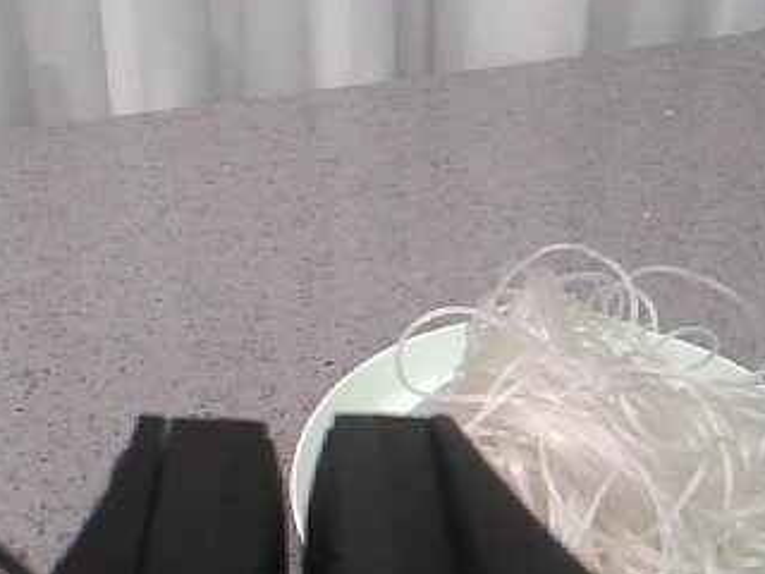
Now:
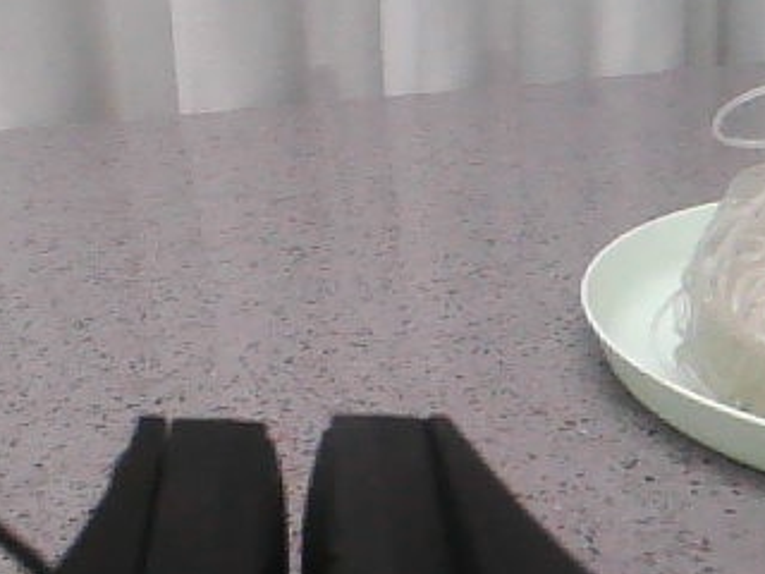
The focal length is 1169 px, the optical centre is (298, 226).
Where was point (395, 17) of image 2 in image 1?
[118, 31]
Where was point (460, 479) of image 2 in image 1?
on the gripper
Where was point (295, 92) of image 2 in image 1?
[19, 98]
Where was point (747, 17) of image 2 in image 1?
[453, 20]
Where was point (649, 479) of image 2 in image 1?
out of view
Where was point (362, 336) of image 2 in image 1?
hidden
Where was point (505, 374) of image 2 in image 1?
hidden
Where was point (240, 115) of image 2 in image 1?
out of view
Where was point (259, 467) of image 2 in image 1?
on the gripper
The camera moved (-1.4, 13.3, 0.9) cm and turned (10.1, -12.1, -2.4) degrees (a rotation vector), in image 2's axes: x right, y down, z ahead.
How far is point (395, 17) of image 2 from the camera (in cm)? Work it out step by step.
Match in image 1: (118, 31)
Lens distortion: small
Corrected for the turn = (118, 31) rotated by (-10.1, 12.1, 2.4) degrees = (372, 238)
Shift in y = 238 − 17 = 221 px
Pixels from centre = 238 − 226 = 12 px
Depth = (focal length × move down − pixels from centre × move ahead) / shift = (1169 × 13.3 − 12 × 0.9) / 221 = (15547.7 − 10.8) / 221 = 15536.9 / 221 = 70.3 cm
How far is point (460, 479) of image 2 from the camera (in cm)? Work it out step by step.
Match in image 1: it moves with the camera, so can't triangulate
Depth by eye ≈ 9.8 cm
